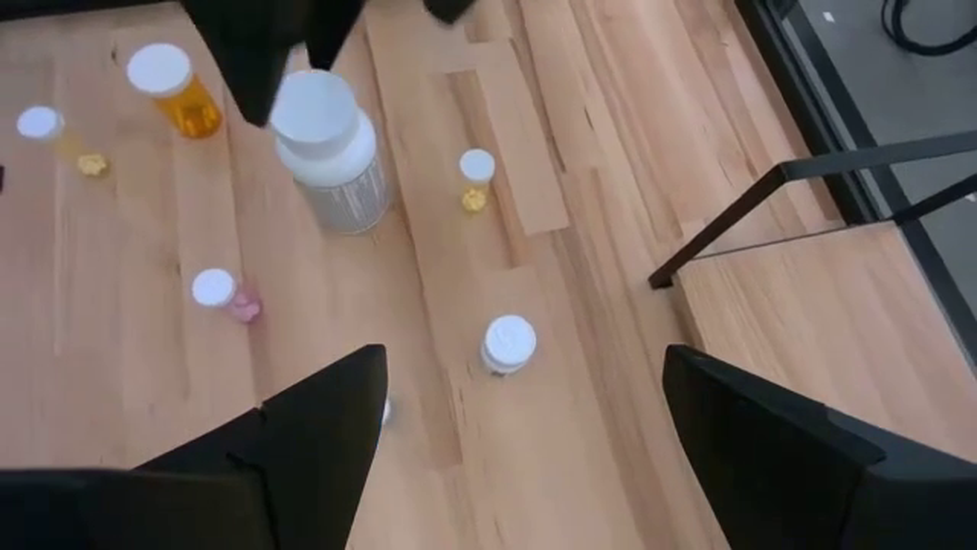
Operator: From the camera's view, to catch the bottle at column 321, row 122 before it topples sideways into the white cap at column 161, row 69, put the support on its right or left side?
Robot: left
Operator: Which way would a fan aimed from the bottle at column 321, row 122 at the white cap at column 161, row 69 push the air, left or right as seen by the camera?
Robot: left
